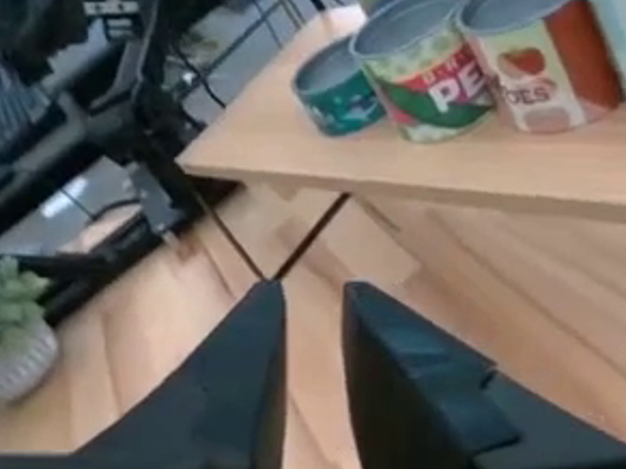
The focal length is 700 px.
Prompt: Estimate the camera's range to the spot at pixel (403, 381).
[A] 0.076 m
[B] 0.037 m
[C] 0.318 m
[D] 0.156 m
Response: [A] 0.076 m

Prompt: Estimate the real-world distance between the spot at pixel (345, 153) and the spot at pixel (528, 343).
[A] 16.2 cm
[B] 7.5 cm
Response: [A] 16.2 cm

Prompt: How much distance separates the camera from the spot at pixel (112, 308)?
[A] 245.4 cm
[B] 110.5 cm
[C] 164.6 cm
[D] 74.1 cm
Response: [D] 74.1 cm

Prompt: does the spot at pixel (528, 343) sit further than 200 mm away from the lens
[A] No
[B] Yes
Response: [B] Yes

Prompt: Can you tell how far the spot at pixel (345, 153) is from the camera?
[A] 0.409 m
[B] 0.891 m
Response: [A] 0.409 m

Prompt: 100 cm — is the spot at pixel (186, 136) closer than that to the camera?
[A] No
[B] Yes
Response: [B] Yes

